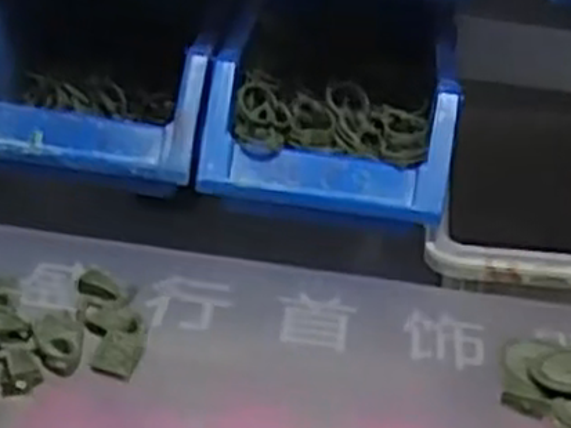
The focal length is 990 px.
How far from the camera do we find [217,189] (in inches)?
19.33

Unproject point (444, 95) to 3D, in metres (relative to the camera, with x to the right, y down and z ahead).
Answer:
(0.079, -0.059, 0.488)

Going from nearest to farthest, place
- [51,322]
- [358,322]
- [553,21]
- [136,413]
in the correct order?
1. [51,322]
2. [358,322]
3. [136,413]
4. [553,21]

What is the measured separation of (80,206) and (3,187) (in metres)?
0.057

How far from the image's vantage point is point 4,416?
52.5 cm

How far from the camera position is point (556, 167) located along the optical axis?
26.12 inches

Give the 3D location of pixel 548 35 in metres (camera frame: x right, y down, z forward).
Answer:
(0.169, -0.115, 0.629)

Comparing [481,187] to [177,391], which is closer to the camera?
[177,391]

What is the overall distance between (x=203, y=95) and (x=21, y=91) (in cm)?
12.3

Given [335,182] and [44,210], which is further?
[44,210]

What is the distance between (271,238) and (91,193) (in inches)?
5.36

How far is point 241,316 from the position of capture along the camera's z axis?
0.445m

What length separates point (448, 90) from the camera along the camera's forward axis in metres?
0.490

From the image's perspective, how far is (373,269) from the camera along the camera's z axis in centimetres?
71.9

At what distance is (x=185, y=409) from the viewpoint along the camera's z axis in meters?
0.504

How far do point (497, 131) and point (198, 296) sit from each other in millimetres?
289

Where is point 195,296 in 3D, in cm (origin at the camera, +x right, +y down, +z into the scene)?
(-4.1, 3.8, 45.5)

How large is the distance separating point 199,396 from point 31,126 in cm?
16.0

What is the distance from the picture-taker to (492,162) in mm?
667

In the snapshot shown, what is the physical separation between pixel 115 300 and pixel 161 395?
0.098m

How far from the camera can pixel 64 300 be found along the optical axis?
1.483 feet

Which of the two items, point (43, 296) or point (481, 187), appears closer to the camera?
point (43, 296)

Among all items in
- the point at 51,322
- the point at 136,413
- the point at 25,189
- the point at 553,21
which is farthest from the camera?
the point at 25,189
